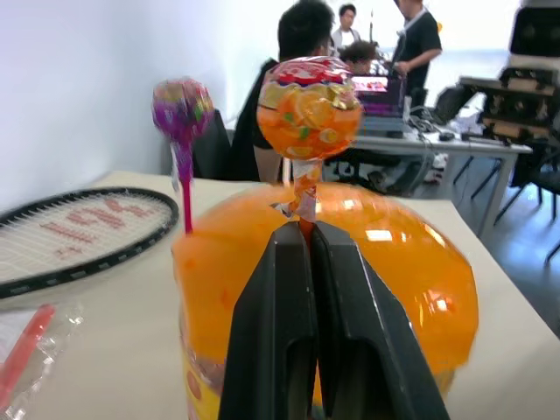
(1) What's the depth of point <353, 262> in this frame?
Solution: Around 7.5 cm.
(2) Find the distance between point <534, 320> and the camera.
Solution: Around 40.1 cm.
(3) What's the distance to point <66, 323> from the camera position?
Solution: The depth is 36.4 cm.
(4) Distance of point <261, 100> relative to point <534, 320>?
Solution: Roughly 45.2 cm in a straight line.
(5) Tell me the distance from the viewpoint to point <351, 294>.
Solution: About 6.7 cm from the camera.
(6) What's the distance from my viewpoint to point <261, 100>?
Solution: Roughly 11.5 cm from the viewpoint.
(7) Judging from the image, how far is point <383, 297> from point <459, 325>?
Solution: About 6.7 cm.
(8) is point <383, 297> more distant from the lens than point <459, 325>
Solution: No
